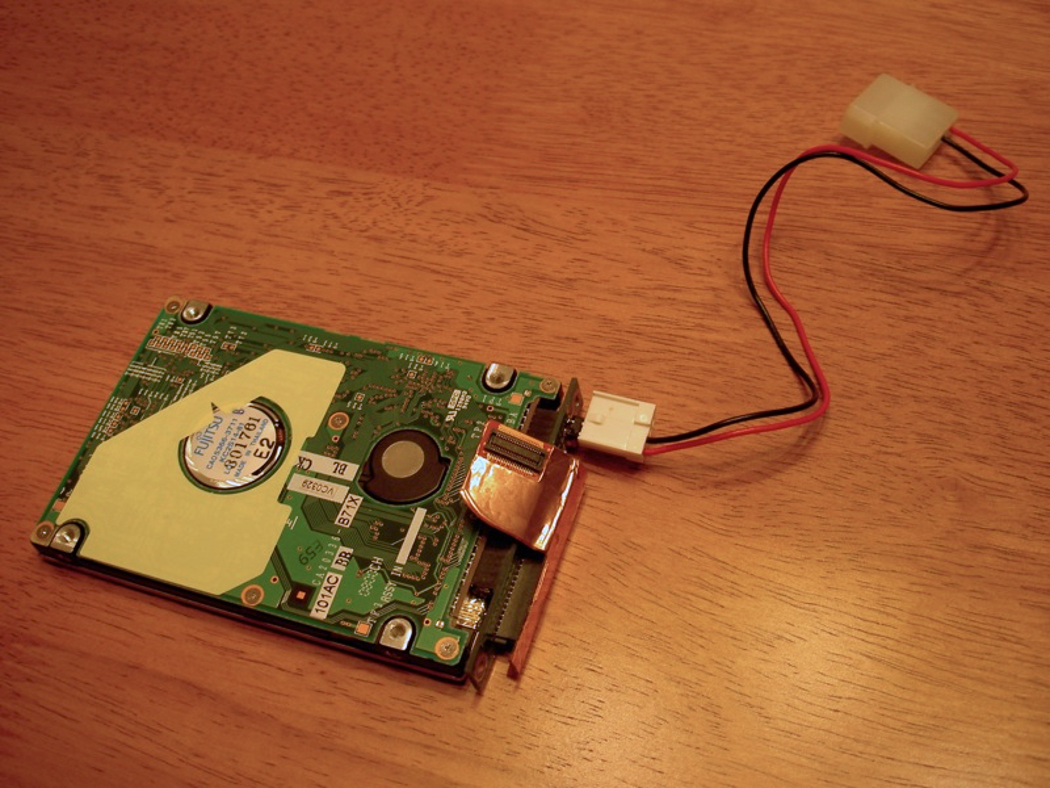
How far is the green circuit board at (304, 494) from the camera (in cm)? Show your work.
Edge pixels: (100, 411), (564, 550)
True size ≈ 10.7 cm
Apparent size = √((564 − 100)² + (550 − 411)²) = 484 px
Focal length ≈ 1180 px
Distance = focal length × true size ÷ apparent size = 1180 × 10.7 ÷ 484 = 26.1 cm
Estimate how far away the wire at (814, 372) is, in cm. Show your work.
Edge pixels: (955, 128), (646, 456)
True size ≈ 10.4 cm
Apparent size = √((955 − 646)² + (456 − 128)²) = 451 px
Distance = focal length × true size ÷ apparent size = 1180 × 10.4 ÷ 451 = 27.2 cm
